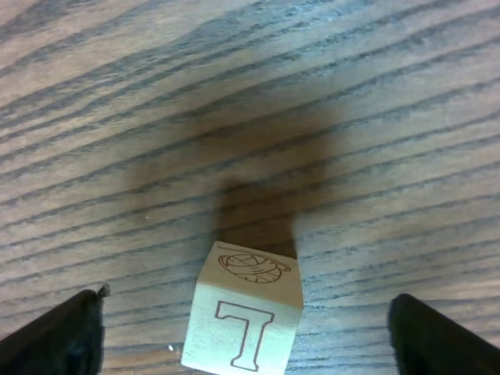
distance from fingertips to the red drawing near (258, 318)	0.005 meters
